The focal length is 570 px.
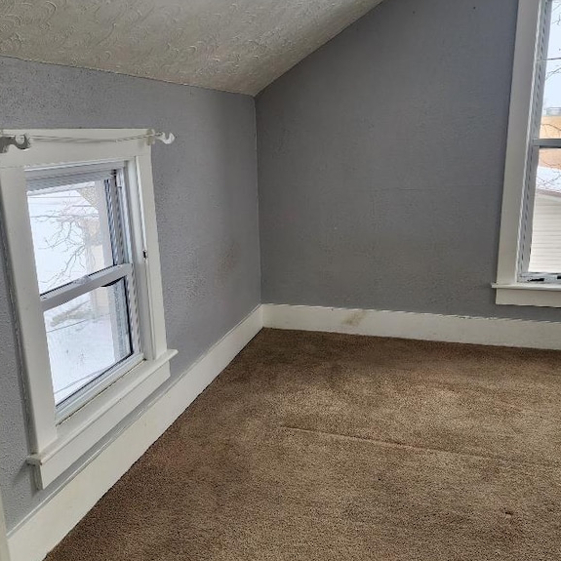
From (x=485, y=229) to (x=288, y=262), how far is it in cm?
119

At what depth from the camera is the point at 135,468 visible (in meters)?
2.18

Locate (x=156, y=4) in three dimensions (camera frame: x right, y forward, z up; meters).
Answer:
(-0.37, 1.71, 0.83)

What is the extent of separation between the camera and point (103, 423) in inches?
78.8

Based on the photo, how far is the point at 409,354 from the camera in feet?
10.7

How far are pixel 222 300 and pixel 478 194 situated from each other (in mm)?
1540

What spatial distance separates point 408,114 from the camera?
10.5 feet

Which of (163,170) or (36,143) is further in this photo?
(163,170)

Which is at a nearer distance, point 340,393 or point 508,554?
point 508,554

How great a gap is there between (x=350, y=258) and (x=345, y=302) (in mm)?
289

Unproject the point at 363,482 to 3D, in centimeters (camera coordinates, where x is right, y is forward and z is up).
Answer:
(30, 208, -74)

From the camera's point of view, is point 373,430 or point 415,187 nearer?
point 373,430

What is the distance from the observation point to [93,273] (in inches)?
81.1

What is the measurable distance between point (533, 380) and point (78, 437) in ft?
7.17

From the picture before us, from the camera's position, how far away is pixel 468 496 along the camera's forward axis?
1990mm

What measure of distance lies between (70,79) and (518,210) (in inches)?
93.7

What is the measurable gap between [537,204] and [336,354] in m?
1.39

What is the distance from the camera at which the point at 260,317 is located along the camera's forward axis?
3707 mm

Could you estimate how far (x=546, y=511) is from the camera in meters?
1.90

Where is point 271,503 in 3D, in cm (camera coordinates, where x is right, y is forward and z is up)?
(-3, 196, -78)

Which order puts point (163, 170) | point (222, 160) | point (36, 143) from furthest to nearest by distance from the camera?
point (222, 160) → point (163, 170) → point (36, 143)

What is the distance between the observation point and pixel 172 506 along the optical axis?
196cm

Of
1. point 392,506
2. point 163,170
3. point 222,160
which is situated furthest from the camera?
point 222,160
